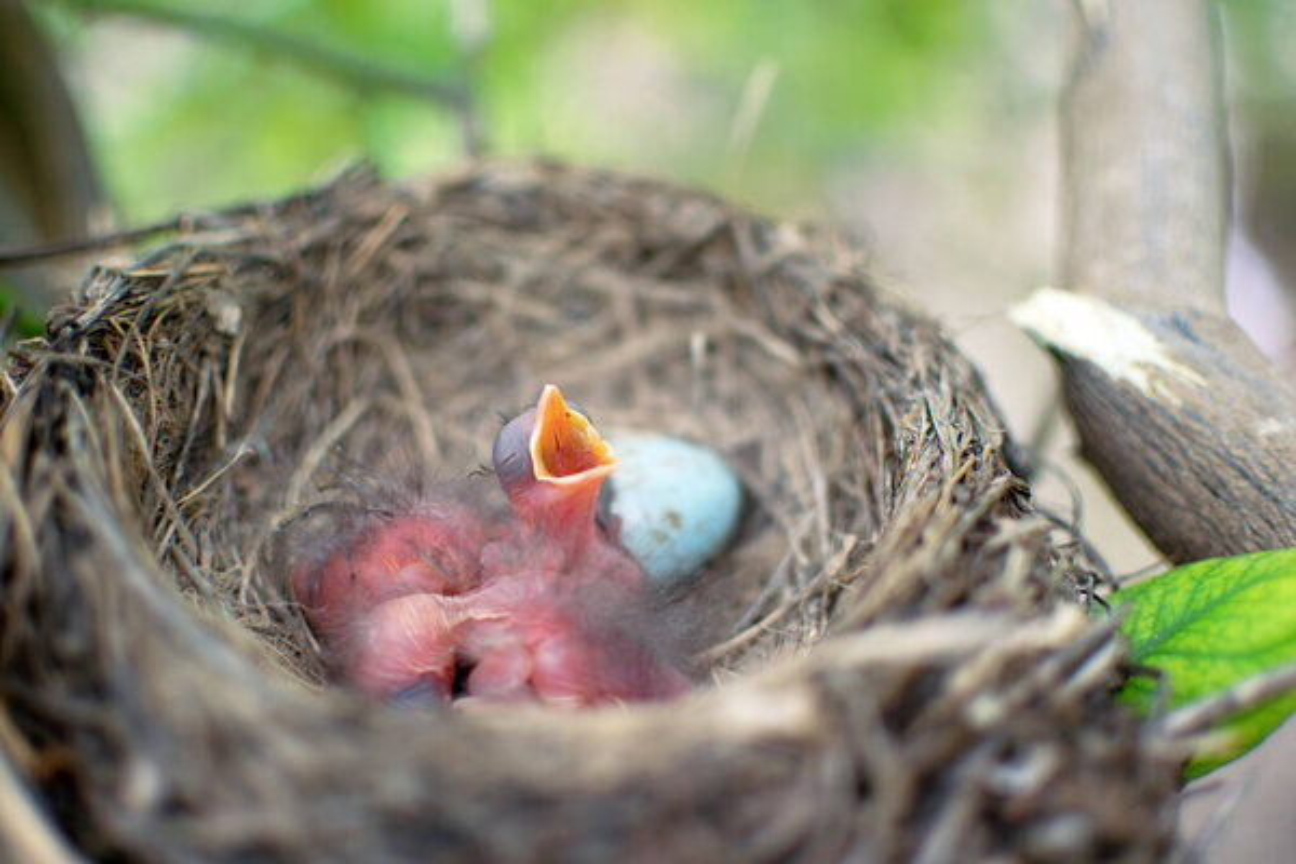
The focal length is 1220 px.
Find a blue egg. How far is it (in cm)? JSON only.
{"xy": [672, 504], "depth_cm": 16.7}
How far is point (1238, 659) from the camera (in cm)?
11.0
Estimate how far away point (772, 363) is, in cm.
19.0
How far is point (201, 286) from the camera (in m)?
0.16
